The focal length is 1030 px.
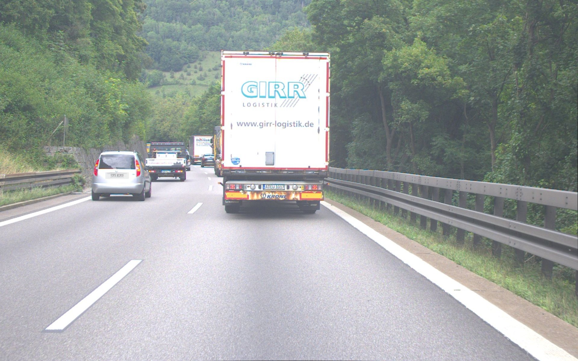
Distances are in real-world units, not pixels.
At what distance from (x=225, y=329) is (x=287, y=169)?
14.8m

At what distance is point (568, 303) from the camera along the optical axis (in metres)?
10.6

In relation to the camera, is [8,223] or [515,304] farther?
[8,223]

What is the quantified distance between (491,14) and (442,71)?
27.3 ft

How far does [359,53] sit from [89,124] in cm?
1688

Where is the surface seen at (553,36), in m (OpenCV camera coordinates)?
(7.86, -4.12, 30.44)

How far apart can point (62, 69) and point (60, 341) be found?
3851cm

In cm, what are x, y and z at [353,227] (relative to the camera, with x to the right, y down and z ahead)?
(139, 106, 2160)

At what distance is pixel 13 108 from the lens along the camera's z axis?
4007 cm

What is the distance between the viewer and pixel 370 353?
309 inches

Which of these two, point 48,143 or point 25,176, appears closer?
point 25,176

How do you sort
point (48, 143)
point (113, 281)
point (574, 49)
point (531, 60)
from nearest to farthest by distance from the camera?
point (113, 281) < point (531, 60) < point (574, 49) < point (48, 143)

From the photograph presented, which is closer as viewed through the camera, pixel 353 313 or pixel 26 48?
pixel 353 313

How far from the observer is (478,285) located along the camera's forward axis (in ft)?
39.9

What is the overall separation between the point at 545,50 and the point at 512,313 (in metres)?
20.4

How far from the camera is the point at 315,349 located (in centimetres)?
799

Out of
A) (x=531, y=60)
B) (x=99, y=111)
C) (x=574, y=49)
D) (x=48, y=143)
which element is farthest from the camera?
(x=99, y=111)

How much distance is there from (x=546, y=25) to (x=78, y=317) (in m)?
22.2

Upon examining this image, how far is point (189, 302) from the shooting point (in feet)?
34.3

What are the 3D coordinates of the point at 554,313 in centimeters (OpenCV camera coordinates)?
(264, 133, 1016)

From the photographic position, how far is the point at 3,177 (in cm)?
2822

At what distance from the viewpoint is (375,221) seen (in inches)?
935

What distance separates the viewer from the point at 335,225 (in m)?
22.3
